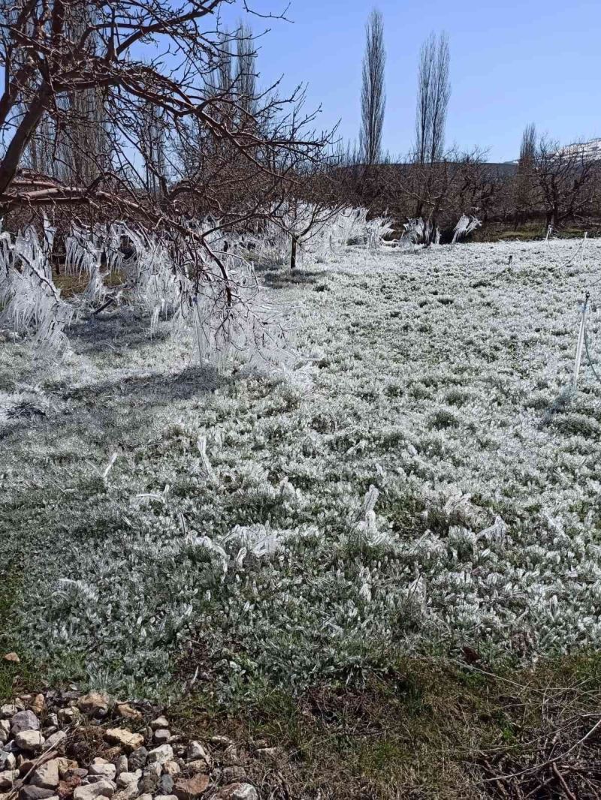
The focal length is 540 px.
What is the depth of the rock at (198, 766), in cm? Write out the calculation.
Edges: (184, 770), (208, 768)
Real size ≈ 12.2 cm
Apparent size = √((208 − 184)² + (770 − 768)²) = 24 px
Distance from the camera = focal length × real size / apparent size = 540 × 12.2 / 24 = 274.5 cm
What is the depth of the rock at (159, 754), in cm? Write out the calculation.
Edges: (147, 754), (173, 754)
Real size ≈ 13.1 cm
Apparent size = 173 − 147 = 26 px
Distance from the camera = focal length × real size / apparent size = 540 × 13.1 / 26 = 272.1 cm
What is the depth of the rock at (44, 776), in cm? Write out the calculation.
Edges: (50, 759), (50, 789)
Real size ≈ 14.3 cm
Apparent size = 789 − 759 = 30 px
Distance from the camera = focal length × real size / apparent size = 540 × 14.3 / 30 = 257.4 cm
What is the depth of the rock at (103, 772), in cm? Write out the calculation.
Edges: (88, 769), (116, 772)
Real size ≈ 13.7 cm
Apparent size = √((116 − 88)² + (772 − 769)²) = 28 px
Distance from the camera = focal length × real size / apparent size = 540 × 13.7 / 28 = 264.2 cm
